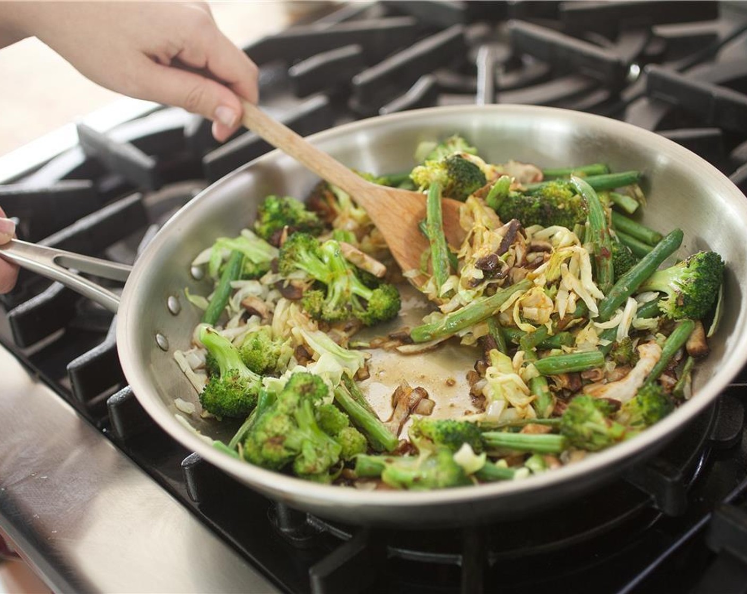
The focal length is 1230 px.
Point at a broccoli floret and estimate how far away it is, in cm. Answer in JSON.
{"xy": [335, 282], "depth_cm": 60.0}
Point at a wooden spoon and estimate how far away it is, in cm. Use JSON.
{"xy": [363, 191], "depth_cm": 61.3}
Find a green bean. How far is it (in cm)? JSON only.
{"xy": [467, 314], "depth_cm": 56.9}
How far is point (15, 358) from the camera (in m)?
0.614
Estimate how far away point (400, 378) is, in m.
0.572
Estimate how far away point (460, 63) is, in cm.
77.7
